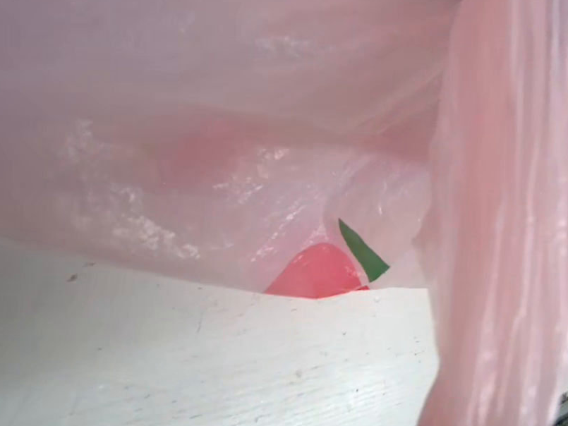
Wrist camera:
shallower of the spot at pixel column 421, row 361 and the spot at pixel column 103, row 269	spot at pixel column 103, row 269
line length the spot at pixel column 26, row 393 to the spot at pixel column 116, row 290 (centimeters)	4
range to the spot at pixel column 414, row 337 (centimeters)	25
measured depth of the spot at pixel column 271, row 388 (centimeters)	22
